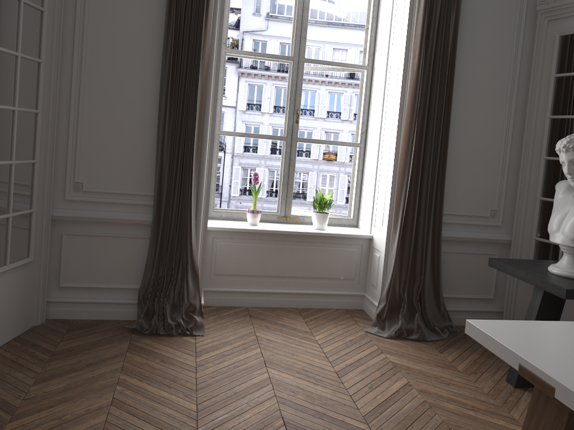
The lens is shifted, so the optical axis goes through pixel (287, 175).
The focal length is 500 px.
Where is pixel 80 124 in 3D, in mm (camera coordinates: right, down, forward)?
(-1506, -367, 3613)

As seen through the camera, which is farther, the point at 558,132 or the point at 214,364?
the point at 558,132

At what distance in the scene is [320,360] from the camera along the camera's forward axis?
131 inches

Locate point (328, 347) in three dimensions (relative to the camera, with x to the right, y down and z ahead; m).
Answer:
(0.30, 1.25, 3.56)

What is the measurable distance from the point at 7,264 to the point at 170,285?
1082mm

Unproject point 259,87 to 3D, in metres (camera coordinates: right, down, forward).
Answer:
(-0.41, -1.30, 7.39)

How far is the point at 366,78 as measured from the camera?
468cm

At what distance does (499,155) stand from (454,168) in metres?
0.44

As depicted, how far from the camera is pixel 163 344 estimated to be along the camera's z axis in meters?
3.39

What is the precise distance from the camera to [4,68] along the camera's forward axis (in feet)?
9.64

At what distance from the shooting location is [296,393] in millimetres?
2863

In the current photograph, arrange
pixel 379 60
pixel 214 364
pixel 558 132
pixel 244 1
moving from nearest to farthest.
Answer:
pixel 214 364
pixel 558 132
pixel 379 60
pixel 244 1

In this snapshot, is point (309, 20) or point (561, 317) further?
point (309, 20)

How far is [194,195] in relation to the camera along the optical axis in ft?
12.1

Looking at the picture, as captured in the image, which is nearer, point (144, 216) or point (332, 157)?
point (144, 216)

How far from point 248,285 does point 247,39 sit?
4.21m

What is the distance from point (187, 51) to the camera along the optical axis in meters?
3.66

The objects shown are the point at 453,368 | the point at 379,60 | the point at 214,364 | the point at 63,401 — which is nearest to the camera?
the point at 63,401

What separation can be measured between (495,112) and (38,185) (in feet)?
11.9

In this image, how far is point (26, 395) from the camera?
260cm

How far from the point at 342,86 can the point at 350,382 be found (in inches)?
204

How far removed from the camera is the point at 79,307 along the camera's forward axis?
12.1 ft

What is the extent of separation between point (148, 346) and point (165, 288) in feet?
1.53
